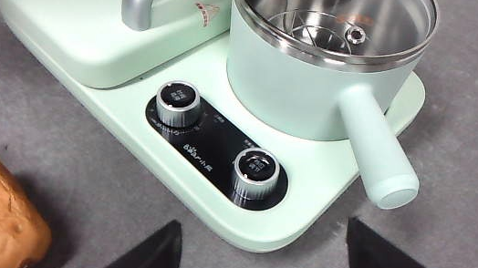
<question>How far ahead of your fingertips is the potato, counting only the way the gripper faces? Roughly is fine.</question>
<answer>~12 cm</answer>
<question>left or right for the potato</question>
<answer>left</answer>
<question>Robot, how far up or down in your own frame do you need to shift to line up with the potato? Roughly is fine.</question>
<answer>8 cm down</answer>
